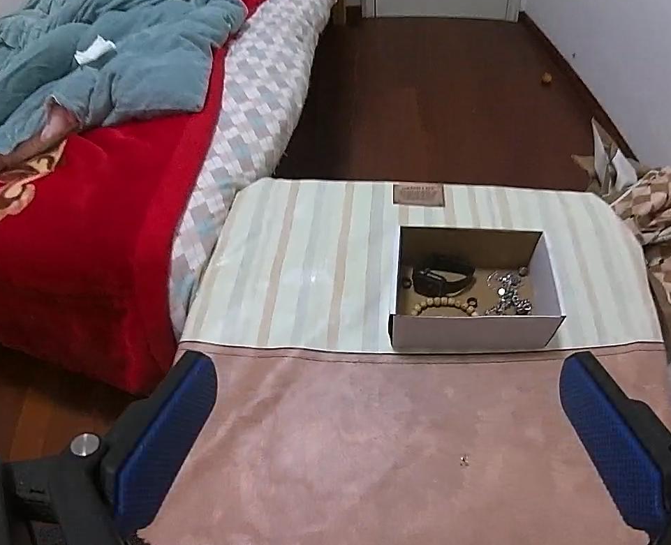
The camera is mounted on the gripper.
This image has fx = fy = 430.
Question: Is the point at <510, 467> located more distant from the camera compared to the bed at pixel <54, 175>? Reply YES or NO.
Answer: NO

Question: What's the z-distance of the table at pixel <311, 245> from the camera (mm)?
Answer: 571 mm

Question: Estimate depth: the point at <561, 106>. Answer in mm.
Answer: 1498 mm

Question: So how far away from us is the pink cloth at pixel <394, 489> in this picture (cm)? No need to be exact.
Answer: 38 cm

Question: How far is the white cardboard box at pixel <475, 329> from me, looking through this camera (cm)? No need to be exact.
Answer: 42 cm

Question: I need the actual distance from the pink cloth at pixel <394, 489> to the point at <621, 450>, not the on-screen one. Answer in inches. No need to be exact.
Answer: 14 in

